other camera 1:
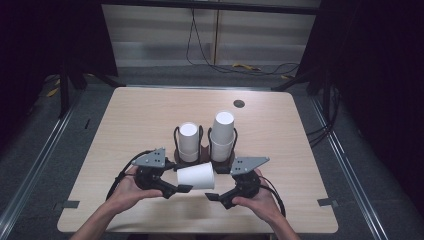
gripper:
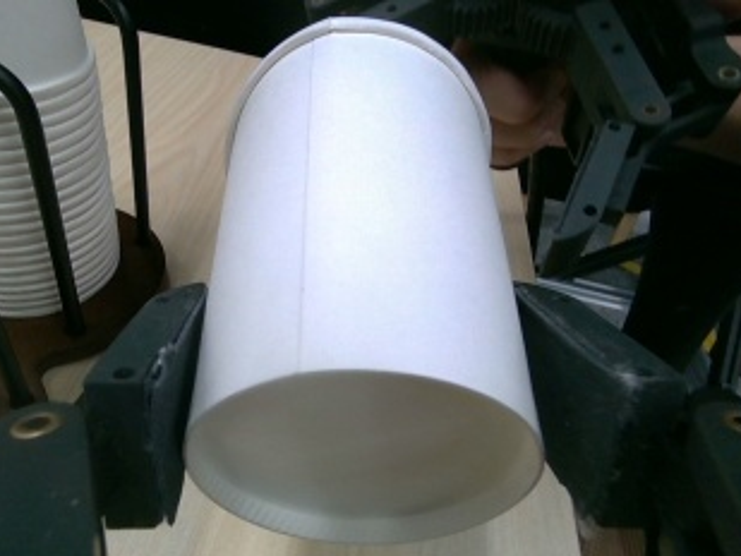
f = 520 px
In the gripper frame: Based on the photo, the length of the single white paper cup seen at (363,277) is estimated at 3.8 inches.
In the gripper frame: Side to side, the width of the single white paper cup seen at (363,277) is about 1.8 inches.
